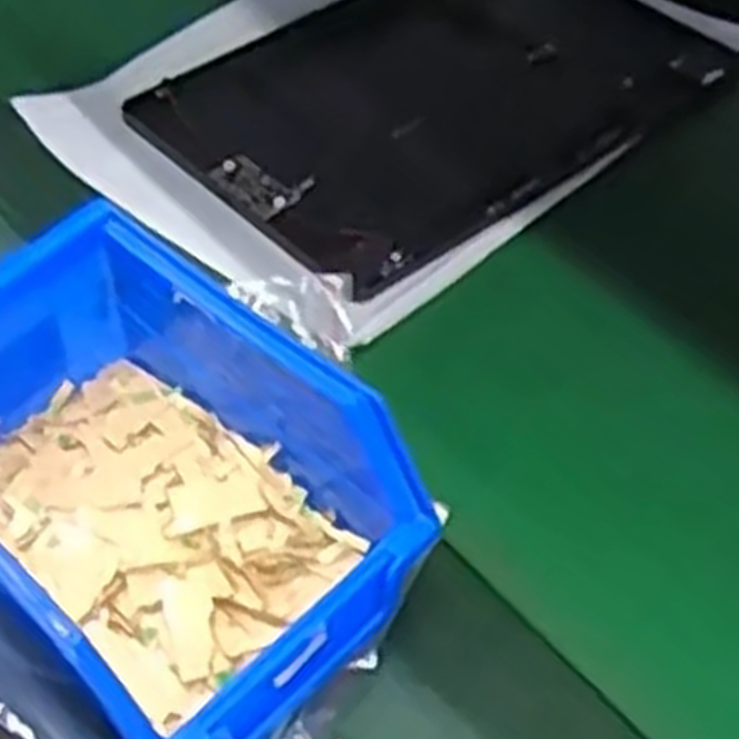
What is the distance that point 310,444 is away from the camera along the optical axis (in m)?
0.385

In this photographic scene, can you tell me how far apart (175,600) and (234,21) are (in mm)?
351

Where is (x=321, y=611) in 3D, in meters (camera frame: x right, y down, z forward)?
(-0.013, 0.064, 0.334)

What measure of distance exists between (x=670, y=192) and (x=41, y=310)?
1.036 ft

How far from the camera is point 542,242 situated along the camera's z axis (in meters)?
0.522

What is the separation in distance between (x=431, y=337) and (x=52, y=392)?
0.144 metres

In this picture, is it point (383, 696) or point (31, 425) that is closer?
point (383, 696)

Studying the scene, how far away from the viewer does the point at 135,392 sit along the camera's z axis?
397mm

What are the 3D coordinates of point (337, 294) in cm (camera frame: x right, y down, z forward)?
(-1.2, -2.7, 45.5)

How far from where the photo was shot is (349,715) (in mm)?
353

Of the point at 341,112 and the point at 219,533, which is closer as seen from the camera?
the point at 219,533

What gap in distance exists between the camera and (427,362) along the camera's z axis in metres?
0.467

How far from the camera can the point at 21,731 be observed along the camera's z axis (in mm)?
319

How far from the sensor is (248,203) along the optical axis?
524 mm

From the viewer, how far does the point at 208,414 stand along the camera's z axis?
0.398 m

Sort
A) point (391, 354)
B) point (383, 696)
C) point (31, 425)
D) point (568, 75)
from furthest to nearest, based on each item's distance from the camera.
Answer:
point (568, 75)
point (391, 354)
point (31, 425)
point (383, 696)

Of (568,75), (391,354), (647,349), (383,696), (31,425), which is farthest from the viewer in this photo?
(568,75)

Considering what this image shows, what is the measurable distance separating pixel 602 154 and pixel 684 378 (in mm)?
102

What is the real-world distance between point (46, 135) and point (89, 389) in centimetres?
16.2

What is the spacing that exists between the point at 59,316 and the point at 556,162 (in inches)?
9.55

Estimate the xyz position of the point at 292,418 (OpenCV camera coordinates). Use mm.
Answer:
(-24, 15, 385)

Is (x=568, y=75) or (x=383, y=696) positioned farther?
(x=568, y=75)

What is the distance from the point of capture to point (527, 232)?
0.518m
